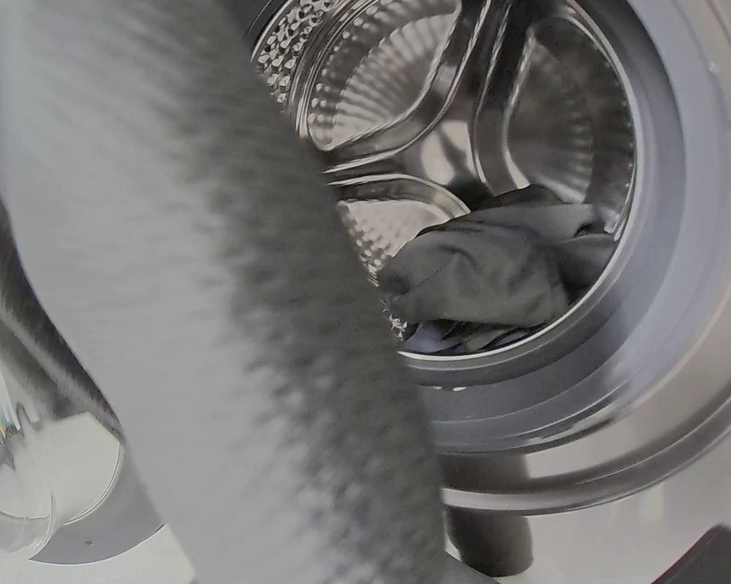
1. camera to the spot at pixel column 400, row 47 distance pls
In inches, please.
around 13.0 in
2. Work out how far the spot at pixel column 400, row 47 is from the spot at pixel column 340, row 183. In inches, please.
around 8.5 in
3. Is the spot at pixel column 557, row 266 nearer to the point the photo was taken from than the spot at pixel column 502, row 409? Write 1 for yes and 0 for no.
0
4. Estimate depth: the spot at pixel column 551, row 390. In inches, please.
around 6.1 in
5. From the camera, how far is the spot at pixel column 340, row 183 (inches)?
around 17.5 in
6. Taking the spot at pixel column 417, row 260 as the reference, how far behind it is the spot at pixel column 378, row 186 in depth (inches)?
around 6.2 in
